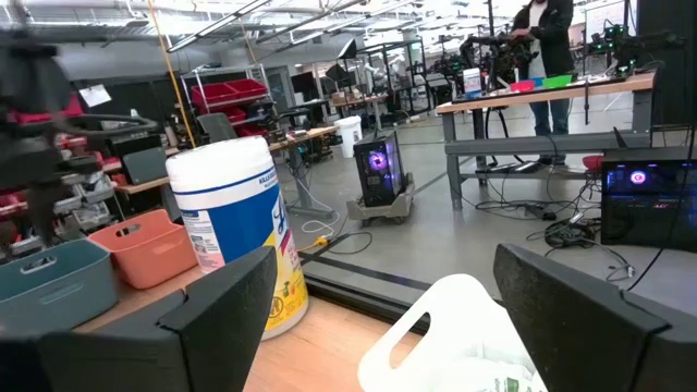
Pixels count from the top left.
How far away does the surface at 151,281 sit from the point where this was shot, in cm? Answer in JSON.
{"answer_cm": 56.8}
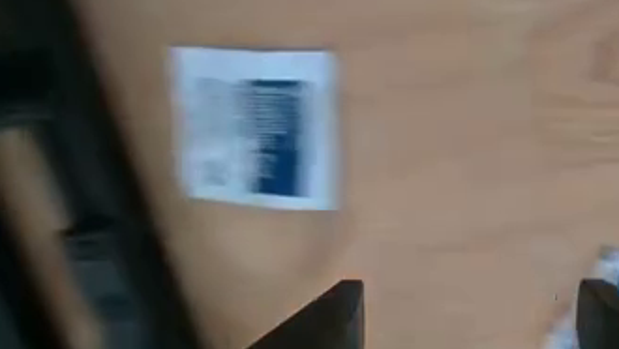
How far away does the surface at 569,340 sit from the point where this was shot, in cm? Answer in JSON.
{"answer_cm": 18.9}
